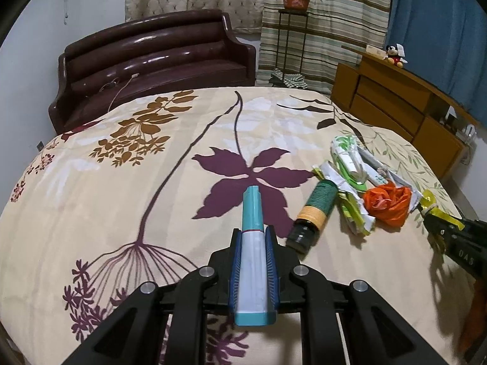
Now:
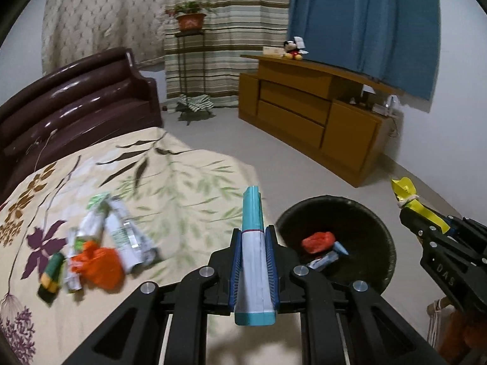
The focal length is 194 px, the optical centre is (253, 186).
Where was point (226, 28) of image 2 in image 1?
[327, 16]
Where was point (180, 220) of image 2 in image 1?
[414, 181]
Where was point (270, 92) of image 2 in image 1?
[369, 90]
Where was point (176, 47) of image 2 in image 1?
[275, 22]
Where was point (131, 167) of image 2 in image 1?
[334, 122]
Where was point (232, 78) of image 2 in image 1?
[328, 66]
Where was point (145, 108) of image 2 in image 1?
[241, 73]
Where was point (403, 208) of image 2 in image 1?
moved
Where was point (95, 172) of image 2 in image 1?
[285, 113]
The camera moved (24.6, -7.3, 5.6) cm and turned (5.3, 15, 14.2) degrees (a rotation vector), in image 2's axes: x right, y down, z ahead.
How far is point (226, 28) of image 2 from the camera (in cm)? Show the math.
Same point in image 1: (327, 16)
Lens distortion: too large to triangulate
Estimated depth ≈ 153.6 cm
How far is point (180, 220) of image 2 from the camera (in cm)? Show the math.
Same point in image 1: (414, 181)
Lens distortion: too large to triangulate
Estimated depth ≈ 20.5 cm
